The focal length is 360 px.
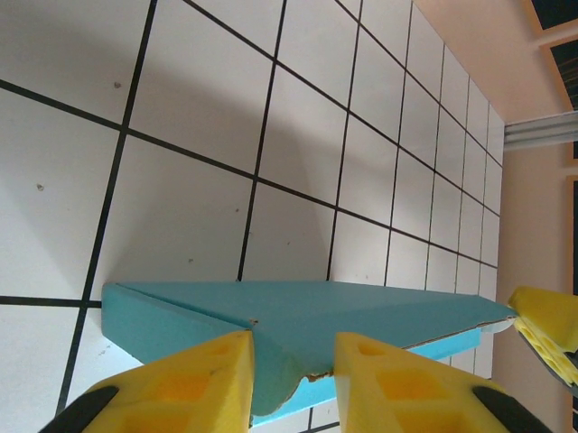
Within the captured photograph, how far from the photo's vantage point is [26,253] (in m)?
0.174

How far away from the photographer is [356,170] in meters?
0.364

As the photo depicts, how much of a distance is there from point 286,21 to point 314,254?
202 mm

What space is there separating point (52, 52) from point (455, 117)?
20.84 inches

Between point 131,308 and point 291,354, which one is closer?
point 291,354

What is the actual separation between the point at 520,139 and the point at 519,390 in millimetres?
480

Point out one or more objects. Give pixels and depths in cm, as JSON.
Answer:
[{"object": "metal post", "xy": [542, 135], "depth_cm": 69.1}]

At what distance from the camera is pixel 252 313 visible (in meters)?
0.131

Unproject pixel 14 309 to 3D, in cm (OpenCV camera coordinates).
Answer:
(-13.1, 4.4, 17.0)

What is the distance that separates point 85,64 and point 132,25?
0.040m

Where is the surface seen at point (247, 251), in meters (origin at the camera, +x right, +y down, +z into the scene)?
(-0.030, 0.024, 0.267)

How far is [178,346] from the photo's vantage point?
13.3 cm

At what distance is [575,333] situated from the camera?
0.194 meters

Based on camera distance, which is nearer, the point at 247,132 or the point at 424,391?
the point at 424,391

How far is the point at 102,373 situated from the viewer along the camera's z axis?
19.7 centimetres

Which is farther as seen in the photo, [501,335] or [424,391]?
[501,335]

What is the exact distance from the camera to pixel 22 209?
0.568 feet

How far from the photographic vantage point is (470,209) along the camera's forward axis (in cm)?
58.1
